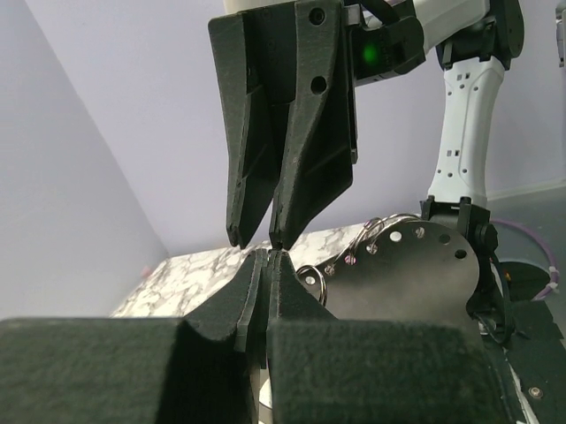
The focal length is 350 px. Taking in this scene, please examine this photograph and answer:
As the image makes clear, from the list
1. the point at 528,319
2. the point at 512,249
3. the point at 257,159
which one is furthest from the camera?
the point at 512,249

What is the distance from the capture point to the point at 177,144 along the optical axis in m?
0.882

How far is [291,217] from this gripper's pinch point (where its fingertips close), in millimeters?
21

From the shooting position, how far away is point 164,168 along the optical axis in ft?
3.034

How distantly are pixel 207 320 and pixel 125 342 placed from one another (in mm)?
47

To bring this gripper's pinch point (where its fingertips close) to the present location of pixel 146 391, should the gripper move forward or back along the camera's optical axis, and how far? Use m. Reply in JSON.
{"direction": "back", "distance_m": 0.117}

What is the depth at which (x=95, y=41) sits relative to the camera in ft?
2.596

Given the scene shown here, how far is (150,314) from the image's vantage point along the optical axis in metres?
0.774

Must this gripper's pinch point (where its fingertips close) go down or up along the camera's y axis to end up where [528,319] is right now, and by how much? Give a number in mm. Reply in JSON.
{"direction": "down", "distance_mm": 112}

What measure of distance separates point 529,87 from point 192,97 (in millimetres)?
687

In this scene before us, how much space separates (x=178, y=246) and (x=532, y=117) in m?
0.927

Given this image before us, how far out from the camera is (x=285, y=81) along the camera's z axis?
0.194 m

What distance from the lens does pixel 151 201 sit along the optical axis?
98.7cm

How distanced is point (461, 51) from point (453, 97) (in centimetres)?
6.1

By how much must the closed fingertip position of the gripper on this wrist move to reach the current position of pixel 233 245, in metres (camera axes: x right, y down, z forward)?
(-0.019, -0.005, 0.022)

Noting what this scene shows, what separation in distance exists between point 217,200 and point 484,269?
65.5 cm

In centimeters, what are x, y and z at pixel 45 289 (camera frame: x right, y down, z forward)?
(-50.4, 15.3, 71.9)

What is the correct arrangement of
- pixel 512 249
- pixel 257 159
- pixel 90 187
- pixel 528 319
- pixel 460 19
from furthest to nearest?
pixel 90 187 > pixel 512 249 > pixel 528 319 > pixel 460 19 > pixel 257 159

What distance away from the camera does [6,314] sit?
0.647 metres

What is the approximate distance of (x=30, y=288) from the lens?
69.2 centimetres

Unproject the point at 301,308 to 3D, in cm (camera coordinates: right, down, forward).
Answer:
(0.4, 2.3, 8.7)

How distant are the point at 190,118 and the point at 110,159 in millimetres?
270

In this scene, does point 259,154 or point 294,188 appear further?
point 259,154

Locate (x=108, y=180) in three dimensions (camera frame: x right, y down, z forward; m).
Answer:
(-0.469, -0.094, 0.909)

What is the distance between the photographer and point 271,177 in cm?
20.8

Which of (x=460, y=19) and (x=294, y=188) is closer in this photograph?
(x=294, y=188)
